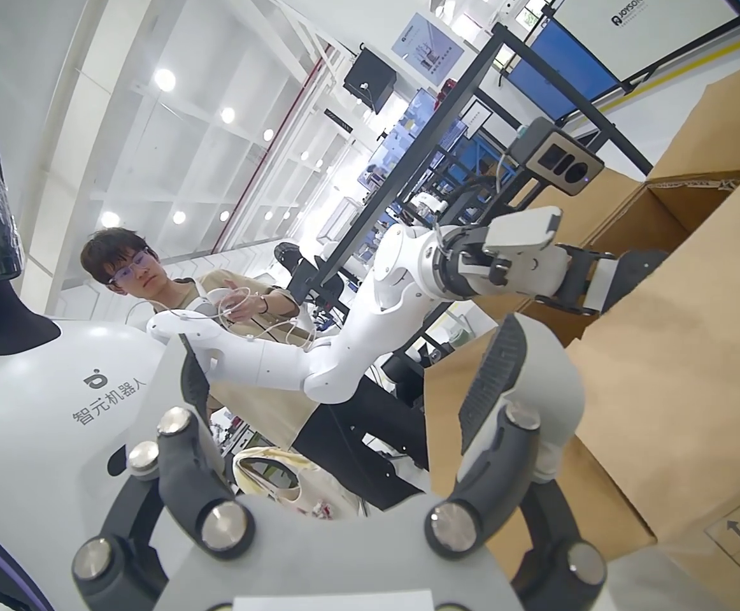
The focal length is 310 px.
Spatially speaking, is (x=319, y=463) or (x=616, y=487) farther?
(x=319, y=463)

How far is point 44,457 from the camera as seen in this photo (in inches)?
9.13

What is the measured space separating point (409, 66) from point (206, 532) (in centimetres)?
387.9

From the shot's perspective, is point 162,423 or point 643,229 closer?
point 162,423

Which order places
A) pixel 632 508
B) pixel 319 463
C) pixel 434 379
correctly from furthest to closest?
pixel 319 463
pixel 434 379
pixel 632 508

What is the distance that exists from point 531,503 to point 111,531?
0.315 feet

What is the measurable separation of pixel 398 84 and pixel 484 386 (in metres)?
4.157

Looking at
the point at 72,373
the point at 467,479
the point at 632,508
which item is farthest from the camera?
the point at 72,373

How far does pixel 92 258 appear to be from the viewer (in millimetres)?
958

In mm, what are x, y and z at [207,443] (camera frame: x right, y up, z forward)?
(-40, -34, 74)

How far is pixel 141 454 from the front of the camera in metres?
0.070

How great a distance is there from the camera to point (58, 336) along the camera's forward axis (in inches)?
12.31

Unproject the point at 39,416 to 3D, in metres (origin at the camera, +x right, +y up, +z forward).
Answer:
(-0.293, -0.100, 0.244)

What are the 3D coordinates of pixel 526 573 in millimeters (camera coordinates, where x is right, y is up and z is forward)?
(35, -59, 68)

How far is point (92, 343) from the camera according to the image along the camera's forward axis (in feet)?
1.076

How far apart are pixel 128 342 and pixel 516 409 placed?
1.457ft

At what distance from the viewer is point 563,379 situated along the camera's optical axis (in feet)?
0.260

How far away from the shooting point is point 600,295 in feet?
0.749

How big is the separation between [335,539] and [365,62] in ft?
13.871

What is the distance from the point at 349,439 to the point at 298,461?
414 mm

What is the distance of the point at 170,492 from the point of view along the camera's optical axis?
6.1 cm

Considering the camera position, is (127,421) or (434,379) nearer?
(127,421)

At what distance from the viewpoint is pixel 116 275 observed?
38.79 inches
